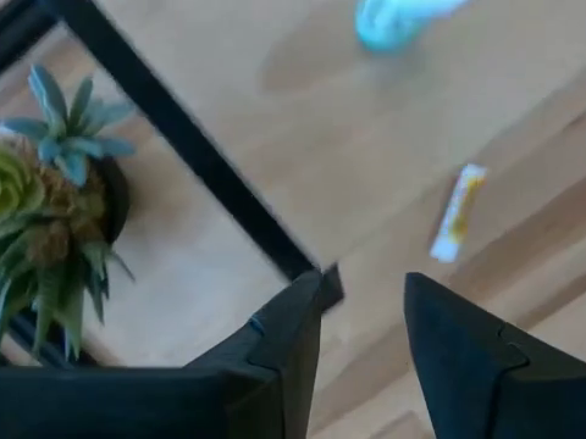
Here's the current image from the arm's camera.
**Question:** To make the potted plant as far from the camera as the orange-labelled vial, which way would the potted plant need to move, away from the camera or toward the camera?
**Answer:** away from the camera

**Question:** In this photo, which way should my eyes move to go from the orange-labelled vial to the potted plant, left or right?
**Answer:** left

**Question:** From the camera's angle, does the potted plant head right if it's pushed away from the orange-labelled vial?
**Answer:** no

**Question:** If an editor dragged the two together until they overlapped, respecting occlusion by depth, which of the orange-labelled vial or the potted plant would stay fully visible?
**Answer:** the potted plant

